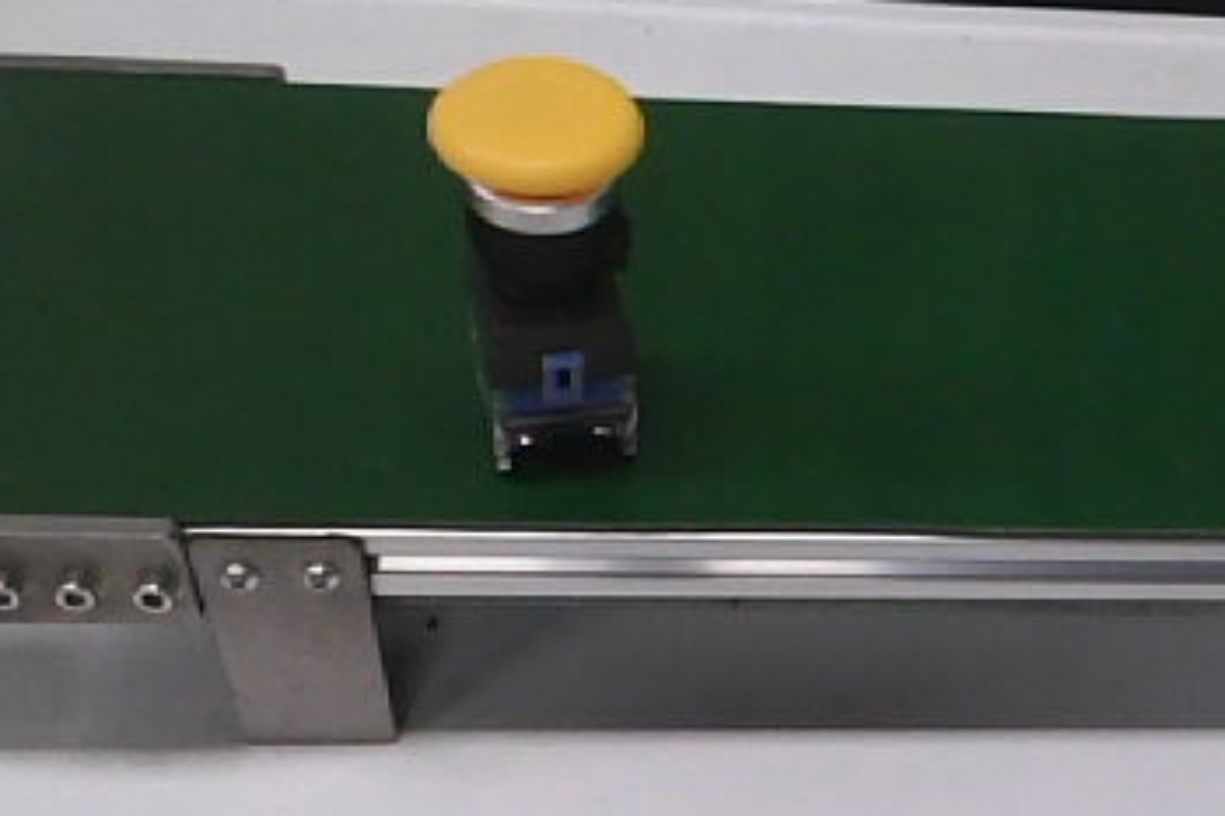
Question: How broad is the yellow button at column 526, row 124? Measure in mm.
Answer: 39 mm

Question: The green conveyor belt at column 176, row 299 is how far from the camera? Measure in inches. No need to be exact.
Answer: 15 in

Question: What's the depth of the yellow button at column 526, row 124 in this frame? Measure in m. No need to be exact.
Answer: 0.32 m

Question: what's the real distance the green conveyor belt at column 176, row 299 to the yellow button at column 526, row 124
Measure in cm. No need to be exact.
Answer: 11 cm

